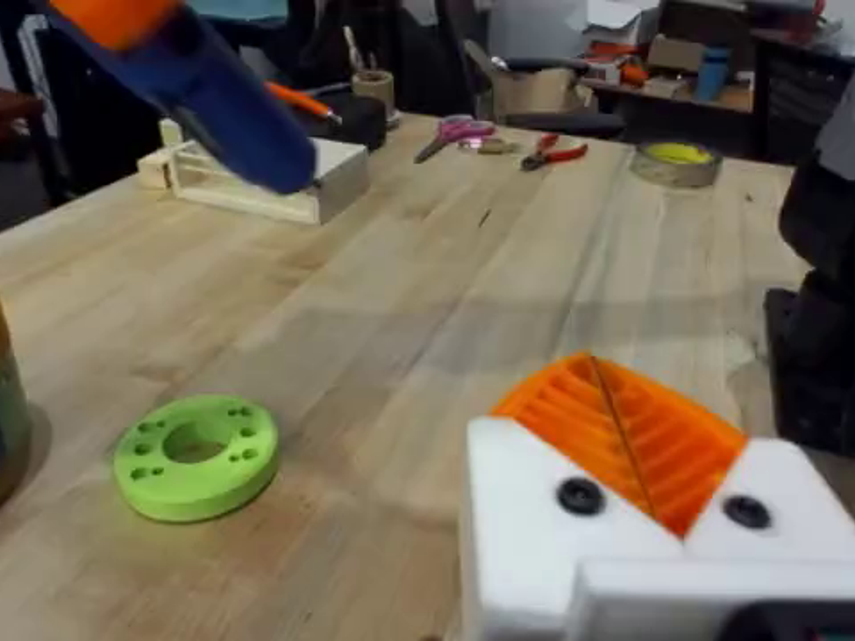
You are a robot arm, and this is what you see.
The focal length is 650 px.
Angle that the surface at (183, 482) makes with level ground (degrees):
4
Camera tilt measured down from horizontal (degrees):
33
